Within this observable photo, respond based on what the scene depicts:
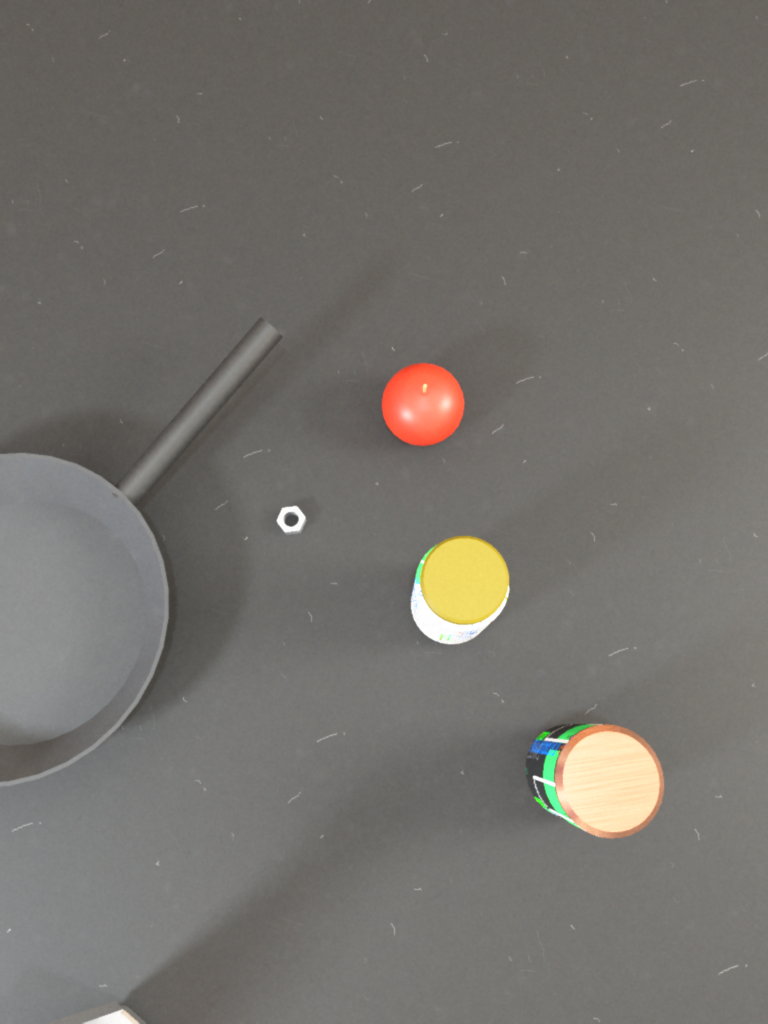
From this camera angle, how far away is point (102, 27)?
79.6 cm

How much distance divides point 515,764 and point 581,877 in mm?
90

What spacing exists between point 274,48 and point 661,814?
725 mm

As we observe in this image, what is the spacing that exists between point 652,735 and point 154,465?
421mm

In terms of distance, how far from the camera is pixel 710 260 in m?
0.740

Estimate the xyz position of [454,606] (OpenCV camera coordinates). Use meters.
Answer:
(0.044, 0.059, 0.546)

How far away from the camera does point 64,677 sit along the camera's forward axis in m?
0.656

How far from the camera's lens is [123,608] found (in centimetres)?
66.8

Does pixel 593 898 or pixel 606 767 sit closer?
pixel 606 767

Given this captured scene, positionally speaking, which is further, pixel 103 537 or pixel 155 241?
pixel 155 241

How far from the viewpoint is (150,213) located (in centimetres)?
75.2

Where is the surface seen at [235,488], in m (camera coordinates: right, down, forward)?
(-0.118, -0.019, 0.694)

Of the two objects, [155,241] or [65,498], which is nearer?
[65,498]

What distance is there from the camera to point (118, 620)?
0.666 m

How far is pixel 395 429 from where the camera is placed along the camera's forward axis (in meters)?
0.668

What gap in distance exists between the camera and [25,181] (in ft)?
2.491

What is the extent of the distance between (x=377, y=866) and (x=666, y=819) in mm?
213
